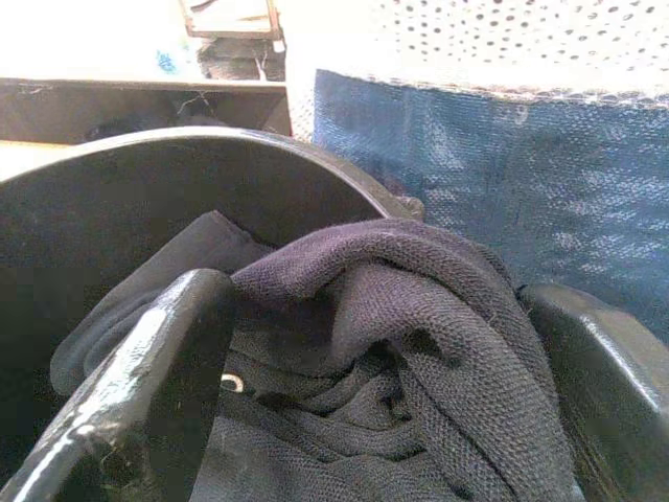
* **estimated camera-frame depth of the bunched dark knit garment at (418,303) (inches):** 2.8
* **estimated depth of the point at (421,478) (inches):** 3.0
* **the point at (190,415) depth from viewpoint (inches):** 2.8
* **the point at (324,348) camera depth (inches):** 4.2
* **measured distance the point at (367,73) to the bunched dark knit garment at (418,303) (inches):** 9.3
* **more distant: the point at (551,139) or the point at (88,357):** point at (551,139)
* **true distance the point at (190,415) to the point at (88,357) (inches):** 7.1
